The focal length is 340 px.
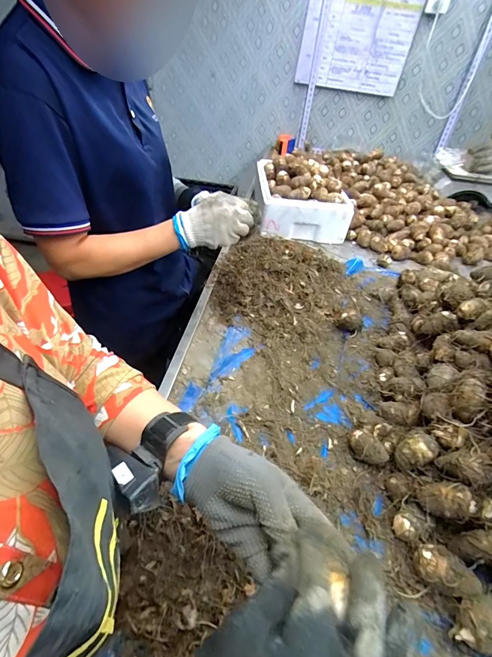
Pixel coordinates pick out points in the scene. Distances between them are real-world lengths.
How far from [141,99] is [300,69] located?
72.52 inches

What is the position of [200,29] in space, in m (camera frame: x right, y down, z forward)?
(-0.291, -1.870, 2.096)

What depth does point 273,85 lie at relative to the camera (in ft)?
7.121

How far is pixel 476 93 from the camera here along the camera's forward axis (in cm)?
212.0

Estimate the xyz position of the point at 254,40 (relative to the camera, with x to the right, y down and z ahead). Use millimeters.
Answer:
(49, -1783, 2092)

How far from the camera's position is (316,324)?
772 mm

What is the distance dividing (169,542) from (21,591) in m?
0.218

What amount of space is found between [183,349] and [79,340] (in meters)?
0.302

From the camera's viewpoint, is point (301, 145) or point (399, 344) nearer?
point (399, 344)

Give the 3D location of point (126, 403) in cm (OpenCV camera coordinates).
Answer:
(-12.2, 7.7, 33.8)

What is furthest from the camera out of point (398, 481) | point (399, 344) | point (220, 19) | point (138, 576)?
point (220, 19)

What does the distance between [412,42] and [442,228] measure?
166.1 cm

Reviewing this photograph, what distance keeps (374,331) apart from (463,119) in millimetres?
2244

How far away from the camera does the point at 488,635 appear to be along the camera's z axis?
354 millimetres

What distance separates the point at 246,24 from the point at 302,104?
22.96 inches

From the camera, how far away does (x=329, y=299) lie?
0.844 meters

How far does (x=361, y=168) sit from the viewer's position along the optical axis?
5.527 feet

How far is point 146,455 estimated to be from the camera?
316mm

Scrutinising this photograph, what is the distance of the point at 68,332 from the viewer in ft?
1.039

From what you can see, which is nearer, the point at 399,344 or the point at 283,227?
the point at 399,344

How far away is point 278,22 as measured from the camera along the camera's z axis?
79.58 inches

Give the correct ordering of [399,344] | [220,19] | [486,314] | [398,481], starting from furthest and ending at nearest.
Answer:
[220,19]
[399,344]
[486,314]
[398,481]

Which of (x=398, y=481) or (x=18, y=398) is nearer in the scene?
(x=18, y=398)
